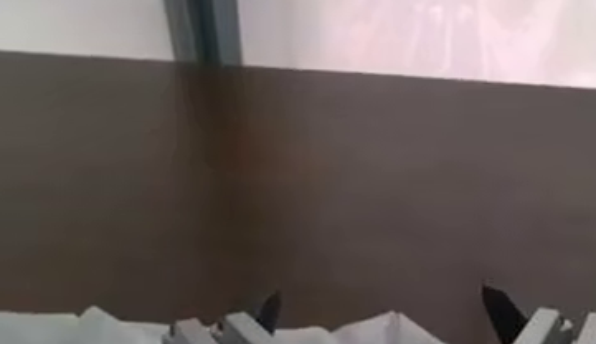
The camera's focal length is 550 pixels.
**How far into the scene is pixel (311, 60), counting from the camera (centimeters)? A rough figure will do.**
75 cm

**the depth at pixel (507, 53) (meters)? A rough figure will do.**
0.68 m

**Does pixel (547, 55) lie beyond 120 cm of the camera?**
no

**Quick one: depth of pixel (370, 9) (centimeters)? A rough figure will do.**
70 cm

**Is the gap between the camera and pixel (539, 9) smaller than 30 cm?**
no

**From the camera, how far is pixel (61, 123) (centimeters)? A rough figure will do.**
56 cm

